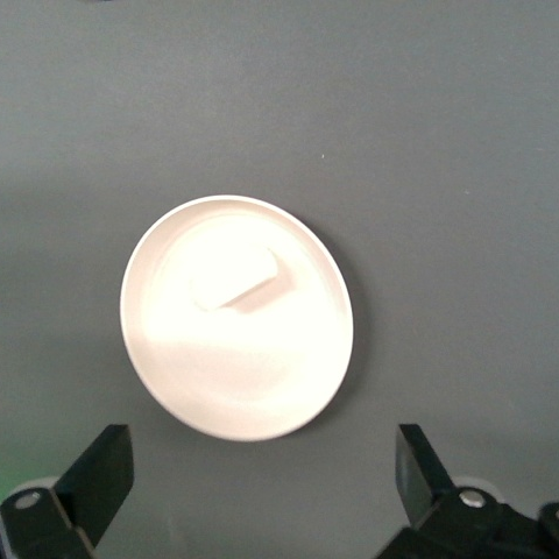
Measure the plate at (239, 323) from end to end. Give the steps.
True span ≈ 19.9 cm
Edge pixels: (236, 196), (236, 439)
Span in the image = 439 - 196 = 243 px
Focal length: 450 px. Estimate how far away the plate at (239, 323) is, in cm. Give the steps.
Depth = focal length × true span / span in the image = 450 × 19.9 / 243 = 36.9 cm
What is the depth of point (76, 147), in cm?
39.6
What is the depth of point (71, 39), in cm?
38.2
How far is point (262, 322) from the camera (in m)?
0.370
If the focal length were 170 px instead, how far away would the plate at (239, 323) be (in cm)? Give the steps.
Depth = focal length × true span / span in the image = 170 × 19.9 / 243 = 13.9 cm
